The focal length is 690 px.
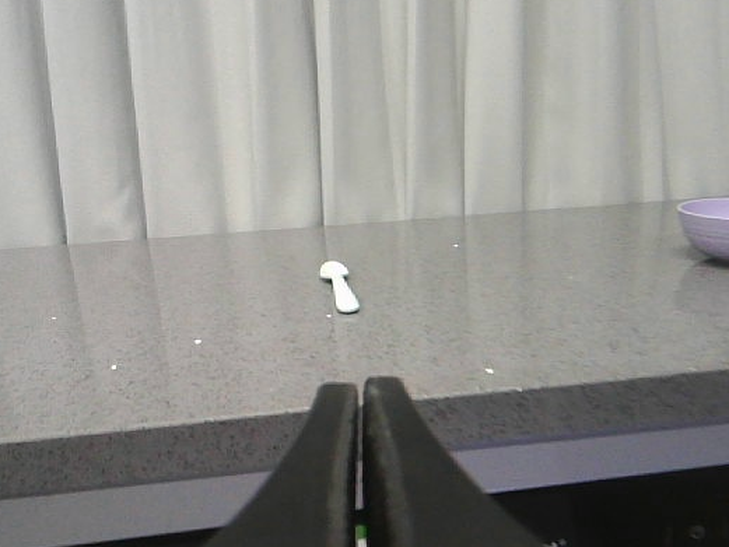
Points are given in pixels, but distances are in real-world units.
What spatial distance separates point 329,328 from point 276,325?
2.09 inches

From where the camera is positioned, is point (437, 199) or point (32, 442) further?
point (437, 199)

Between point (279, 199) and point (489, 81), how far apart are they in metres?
0.38

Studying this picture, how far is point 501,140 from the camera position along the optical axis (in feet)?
3.58

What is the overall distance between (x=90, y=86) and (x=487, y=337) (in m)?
0.73

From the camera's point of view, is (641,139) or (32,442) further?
(641,139)

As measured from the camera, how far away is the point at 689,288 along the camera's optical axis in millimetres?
684

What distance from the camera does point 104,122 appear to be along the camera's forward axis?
1021mm

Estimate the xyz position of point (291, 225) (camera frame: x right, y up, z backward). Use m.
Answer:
(-0.115, 0.076, -1.095)

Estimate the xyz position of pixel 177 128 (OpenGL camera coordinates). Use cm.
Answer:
(-28.4, 22.1, -103.9)

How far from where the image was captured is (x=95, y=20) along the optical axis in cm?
98.4

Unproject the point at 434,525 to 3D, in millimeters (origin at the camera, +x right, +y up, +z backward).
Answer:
(7, -27, -75)

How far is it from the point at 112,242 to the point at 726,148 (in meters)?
1.00

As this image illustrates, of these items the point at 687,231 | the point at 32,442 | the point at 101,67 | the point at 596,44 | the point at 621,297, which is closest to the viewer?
the point at 32,442

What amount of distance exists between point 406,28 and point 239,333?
617 millimetres

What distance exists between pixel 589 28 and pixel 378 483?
1124 millimetres

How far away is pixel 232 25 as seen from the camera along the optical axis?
1.02m

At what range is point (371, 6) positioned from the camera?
3.427 ft

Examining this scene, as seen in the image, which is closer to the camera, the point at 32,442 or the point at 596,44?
the point at 32,442

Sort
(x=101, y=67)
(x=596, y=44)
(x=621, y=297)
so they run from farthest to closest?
(x=596, y=44) > (x=101, y=67) > (x=621, y=297)

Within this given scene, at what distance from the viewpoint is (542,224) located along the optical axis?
1012 millimetres

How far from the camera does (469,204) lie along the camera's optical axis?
1.12 meters

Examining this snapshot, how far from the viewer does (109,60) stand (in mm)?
1001
